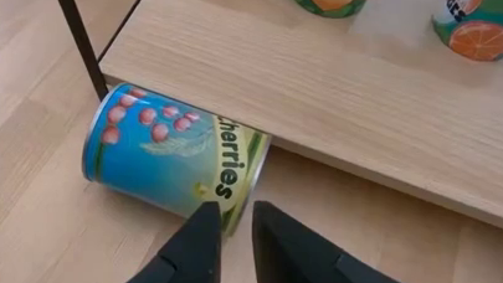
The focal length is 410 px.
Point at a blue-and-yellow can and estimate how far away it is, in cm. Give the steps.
Pixel: (170, 158)
Edge pixels: (92, 124), (253, 187)
Size in the image = √((253 − 92)² + (187 − 124)²) = 173 px
Real size ≈ 9.7 cm
Distance from the camera = focal length × real size ÷ size in the image = 410 × 9.7 ÷ 173 = 23.0 cm
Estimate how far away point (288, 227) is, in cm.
8.8
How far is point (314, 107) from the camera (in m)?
0.27
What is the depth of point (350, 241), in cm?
27.4
